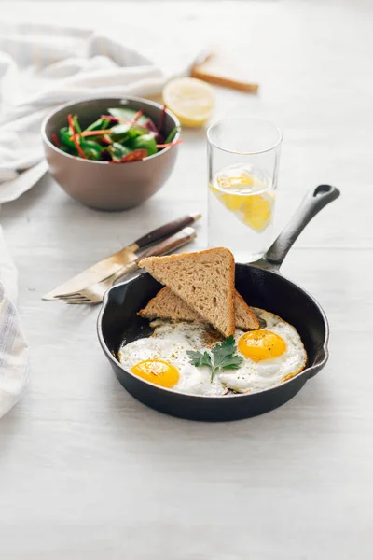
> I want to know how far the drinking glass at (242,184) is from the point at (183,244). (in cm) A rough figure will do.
10
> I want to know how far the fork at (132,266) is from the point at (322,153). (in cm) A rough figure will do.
34
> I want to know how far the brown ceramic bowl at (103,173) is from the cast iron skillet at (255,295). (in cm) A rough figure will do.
23
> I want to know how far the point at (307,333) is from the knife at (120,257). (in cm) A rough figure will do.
23
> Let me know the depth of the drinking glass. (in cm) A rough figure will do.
116
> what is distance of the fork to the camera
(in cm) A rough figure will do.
118
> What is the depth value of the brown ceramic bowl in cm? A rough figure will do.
123
